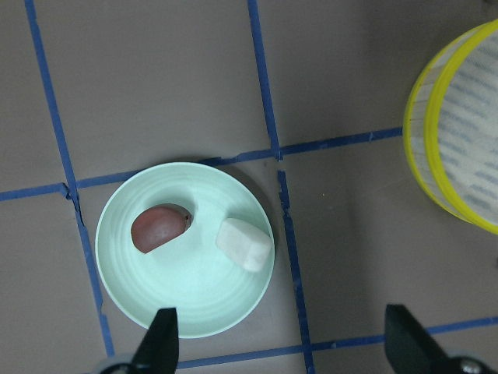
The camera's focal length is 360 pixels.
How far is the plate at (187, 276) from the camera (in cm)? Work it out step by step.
Real size ≈ 19.5 cm
Edges: (98, 225), (271, 272)
Apparent size = √((271 - 98)² + (272 - 225)²) = 179 px
Depth = focal length · real size / apparent size = 360 · 19.5 / 179 = 39.2 cm
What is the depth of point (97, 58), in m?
0.403
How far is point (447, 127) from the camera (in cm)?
34.4
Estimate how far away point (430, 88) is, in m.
0.347
